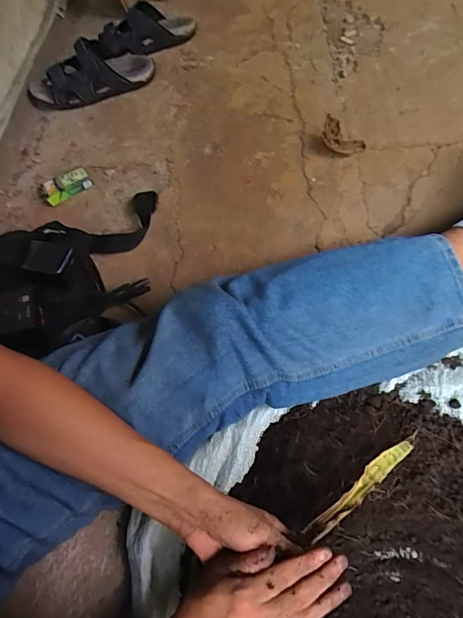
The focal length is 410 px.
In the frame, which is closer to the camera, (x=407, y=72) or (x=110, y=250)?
(x=110, y=250)

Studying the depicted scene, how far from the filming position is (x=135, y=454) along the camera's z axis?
0.384 m

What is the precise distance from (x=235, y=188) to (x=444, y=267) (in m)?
0.372

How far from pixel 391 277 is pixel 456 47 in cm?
73.3

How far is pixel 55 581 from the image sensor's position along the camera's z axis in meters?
0.451

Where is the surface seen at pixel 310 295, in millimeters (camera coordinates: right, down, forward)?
(99, -17, 508)

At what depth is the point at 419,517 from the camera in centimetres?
43.3

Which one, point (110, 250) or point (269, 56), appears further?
point (269, 56)

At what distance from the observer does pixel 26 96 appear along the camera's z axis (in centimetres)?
90.3

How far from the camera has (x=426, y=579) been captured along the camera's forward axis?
418 millimetres

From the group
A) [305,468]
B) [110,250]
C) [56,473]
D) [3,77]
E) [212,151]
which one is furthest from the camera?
[3,77]

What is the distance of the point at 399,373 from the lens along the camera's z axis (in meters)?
0.517

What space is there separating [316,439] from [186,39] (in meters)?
0.982

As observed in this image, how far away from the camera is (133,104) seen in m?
0.904

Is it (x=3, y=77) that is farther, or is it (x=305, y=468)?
(x=3, y=77)

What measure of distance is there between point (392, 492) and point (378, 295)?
0.735 ft

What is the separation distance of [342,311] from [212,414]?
0.201 meters

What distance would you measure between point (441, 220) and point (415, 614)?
0.532 metres

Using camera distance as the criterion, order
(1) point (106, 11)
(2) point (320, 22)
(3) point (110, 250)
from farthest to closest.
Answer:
(1) point (106, 11)
(2) point (320, 22)
(3) point (110, 250)

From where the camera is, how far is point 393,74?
0.900m

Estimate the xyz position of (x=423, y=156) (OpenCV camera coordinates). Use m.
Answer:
(0.347, -0.275, 0.738)

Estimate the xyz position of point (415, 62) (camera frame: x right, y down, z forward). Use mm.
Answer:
(412, -550, 912)

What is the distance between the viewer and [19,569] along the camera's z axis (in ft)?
1.325
